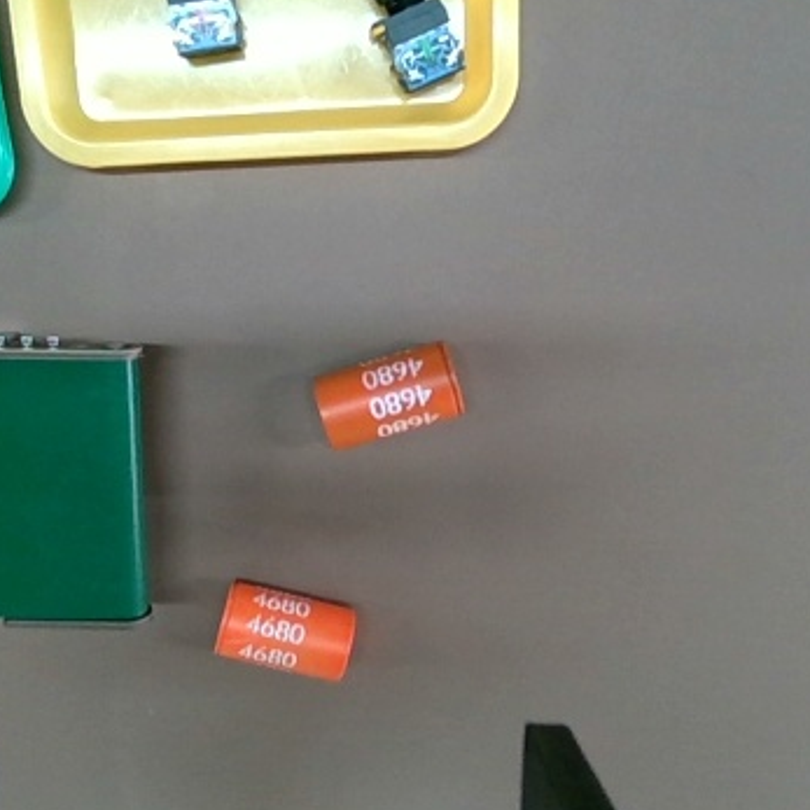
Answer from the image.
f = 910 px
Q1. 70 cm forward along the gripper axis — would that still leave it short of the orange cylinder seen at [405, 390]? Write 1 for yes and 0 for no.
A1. 0

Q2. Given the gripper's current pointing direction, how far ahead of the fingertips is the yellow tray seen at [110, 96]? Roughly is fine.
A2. 37 cm

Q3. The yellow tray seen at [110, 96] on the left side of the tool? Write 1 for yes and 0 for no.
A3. 1

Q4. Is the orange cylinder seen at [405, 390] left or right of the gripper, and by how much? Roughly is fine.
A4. right 6 cm

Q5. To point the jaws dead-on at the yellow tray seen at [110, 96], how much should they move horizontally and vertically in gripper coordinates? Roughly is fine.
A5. left 11 cm, up 20 cm

